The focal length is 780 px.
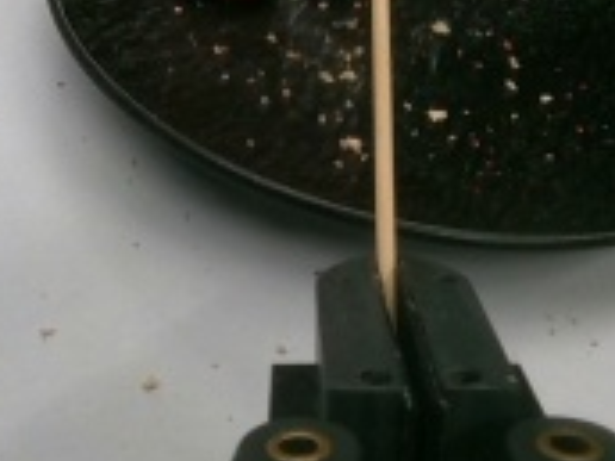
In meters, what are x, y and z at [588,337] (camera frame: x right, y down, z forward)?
(0.061, 0.023, 0.167)

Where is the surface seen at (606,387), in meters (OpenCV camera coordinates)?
(0.062, 0.033, 0.159)

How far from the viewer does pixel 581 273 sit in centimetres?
17.9

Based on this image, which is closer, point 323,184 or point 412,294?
point 412,294

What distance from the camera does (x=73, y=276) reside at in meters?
0.162

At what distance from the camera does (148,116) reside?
0.163 meters

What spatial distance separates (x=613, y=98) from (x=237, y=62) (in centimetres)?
9.9

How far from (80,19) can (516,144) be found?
10.8 centimetres

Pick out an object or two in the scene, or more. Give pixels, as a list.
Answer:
- skewer [384,101]

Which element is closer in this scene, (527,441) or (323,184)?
(527,441)

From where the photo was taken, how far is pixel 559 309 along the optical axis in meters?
0.171

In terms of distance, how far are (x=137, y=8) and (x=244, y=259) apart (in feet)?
0.245

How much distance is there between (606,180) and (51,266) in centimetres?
12.4

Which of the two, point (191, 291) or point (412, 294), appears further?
point (191, 291)

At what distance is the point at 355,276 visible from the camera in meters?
0.105

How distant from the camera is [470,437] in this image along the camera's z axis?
0.075 metres

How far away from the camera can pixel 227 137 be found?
0.166 m

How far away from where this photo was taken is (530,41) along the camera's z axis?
0.732 feet
